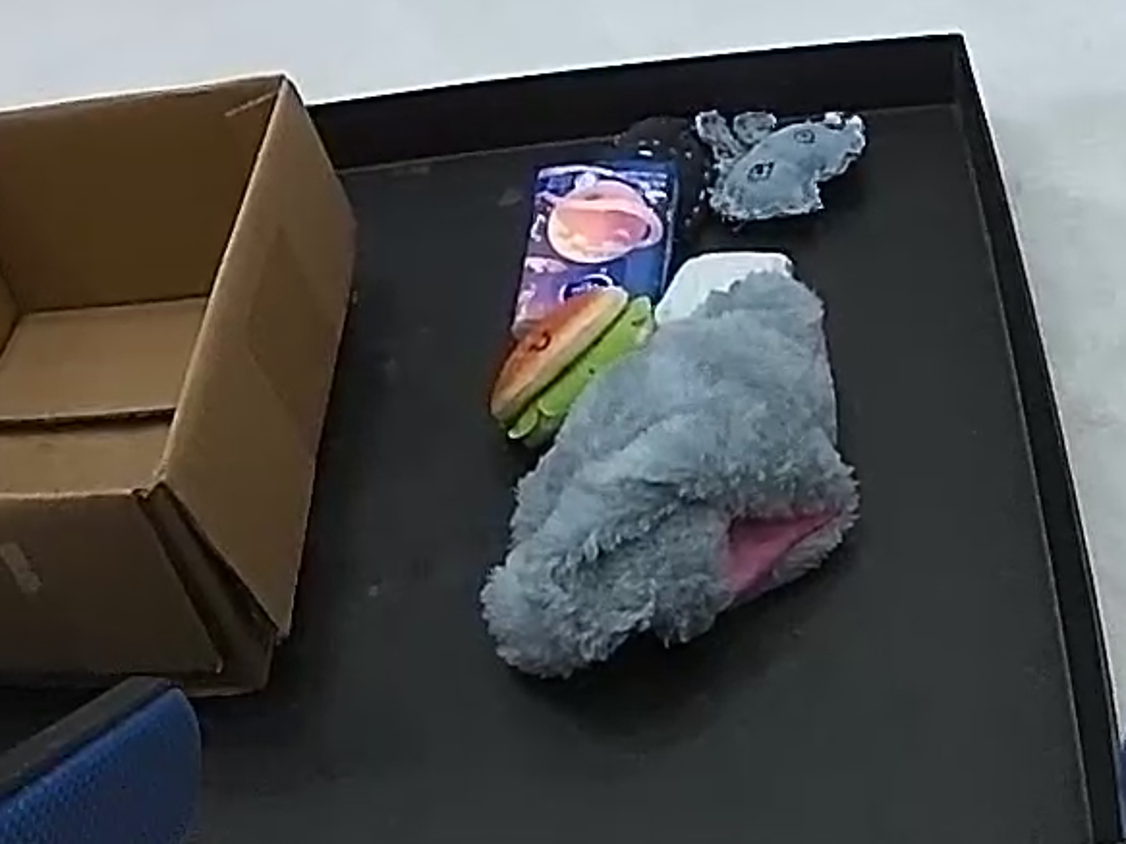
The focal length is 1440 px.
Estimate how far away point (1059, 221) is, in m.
0.512
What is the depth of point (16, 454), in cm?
48.8
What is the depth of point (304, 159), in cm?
46.9
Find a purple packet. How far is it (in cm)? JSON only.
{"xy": [599, 232], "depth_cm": 50.0}
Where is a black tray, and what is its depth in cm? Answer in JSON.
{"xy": [1024, 425], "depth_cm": 45.0}
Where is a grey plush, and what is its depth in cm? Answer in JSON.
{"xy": [676, 493], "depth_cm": 37.3}
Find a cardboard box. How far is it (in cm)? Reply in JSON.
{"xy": [58, 406], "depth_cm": 50.0}
